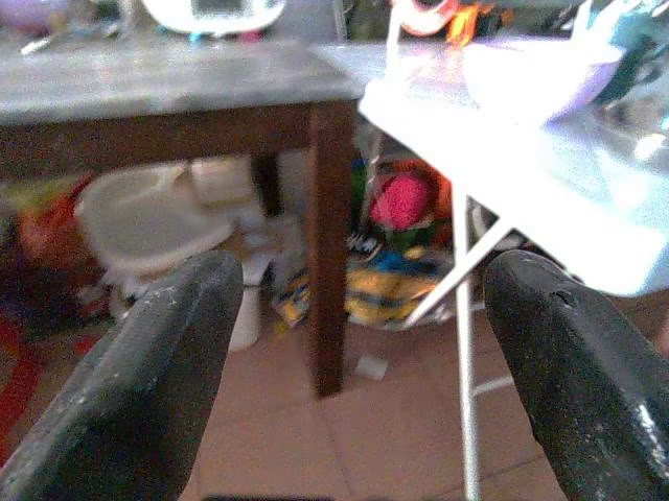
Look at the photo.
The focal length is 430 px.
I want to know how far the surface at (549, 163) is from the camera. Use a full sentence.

The surface at (549, 163) has a depth from the camera of 33.3 cm.

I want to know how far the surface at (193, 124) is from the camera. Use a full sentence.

The surface at (193, 124) has a depth from the camera of 51.8 cm.

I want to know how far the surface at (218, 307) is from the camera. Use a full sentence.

The surface at (218, 307) has a depth from the camera of 8.3 cm.

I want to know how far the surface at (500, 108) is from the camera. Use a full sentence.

The surface at (500, 108) has a depth from the camera of 40.5 cm.

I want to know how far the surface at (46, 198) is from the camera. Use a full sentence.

The surface at (46, 198) has a depth from the camera of 95.4 cm.

